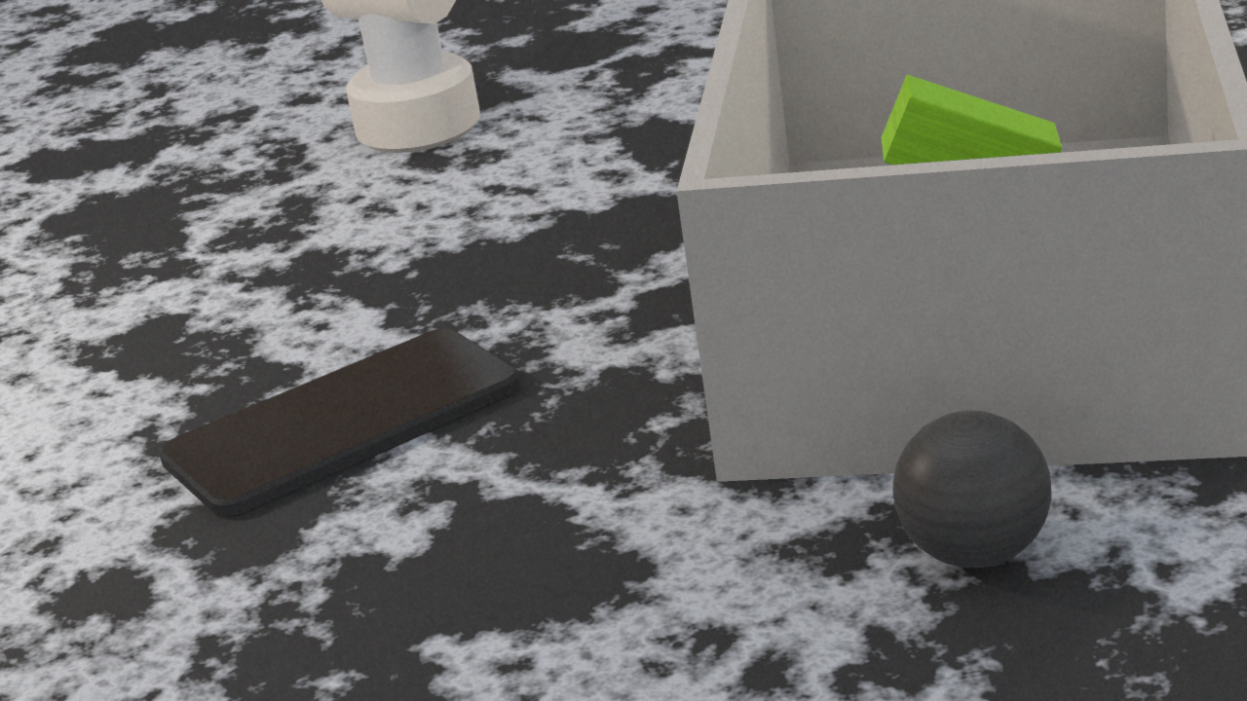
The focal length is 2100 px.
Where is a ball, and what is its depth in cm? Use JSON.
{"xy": [972, 489], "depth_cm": 68.7}
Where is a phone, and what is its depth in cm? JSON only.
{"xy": [336, 421], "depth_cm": 85.9}
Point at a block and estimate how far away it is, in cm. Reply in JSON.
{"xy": [959, 128], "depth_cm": 77.5}
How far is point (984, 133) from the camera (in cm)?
77.5
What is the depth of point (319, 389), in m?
0.89
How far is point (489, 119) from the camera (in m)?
1.16
